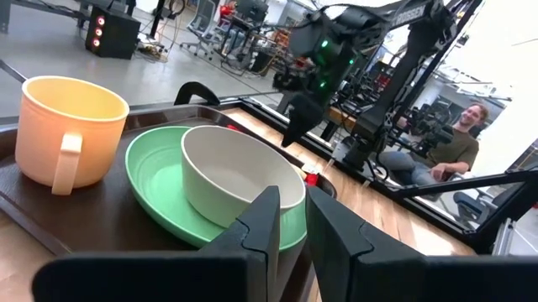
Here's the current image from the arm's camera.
The lateral offset of the tray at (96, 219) from the gripper fingertips is 18.0 centimetres left.
The lateral offset of the green plate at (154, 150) from the gripper fingertips is 16.9 centimetres left.
The lateral offset of the white bowl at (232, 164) from the gripper fingertips is 7.0 centimetres left.
The lateral offset of the yellow handle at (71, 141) from the gripper fingertips is 17.5 centimetres left.
The end-effector-frame vertical offset from the gripper line to the tray comes out to 9.4 centimetres down.
